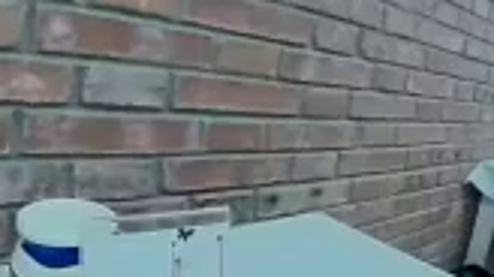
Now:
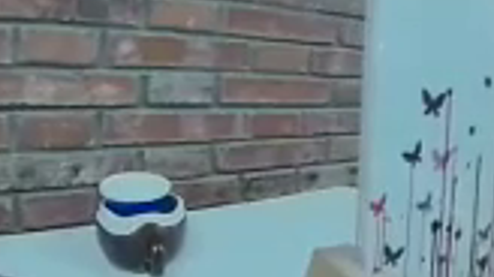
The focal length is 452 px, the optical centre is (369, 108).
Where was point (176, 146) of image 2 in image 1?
[114, 158]
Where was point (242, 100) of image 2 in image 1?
[199, 105]
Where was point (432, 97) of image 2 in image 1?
moved
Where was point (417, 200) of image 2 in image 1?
moved
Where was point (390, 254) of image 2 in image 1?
moved
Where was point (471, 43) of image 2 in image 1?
moved
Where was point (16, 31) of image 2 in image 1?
out of view
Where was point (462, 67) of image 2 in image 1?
moved
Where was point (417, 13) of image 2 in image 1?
moved
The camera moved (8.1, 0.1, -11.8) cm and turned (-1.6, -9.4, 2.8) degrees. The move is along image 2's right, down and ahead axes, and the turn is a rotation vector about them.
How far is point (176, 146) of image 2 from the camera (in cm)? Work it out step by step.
Match in image 1: (114, 158)
Lens distortion: too large to triangulate
Estimated depth ~ 68.8 cm
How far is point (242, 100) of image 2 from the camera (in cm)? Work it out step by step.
Match in image 1: (199, 105)
Lens distortion: too large to triangulate
Estimated depth ~ 75.3 cm
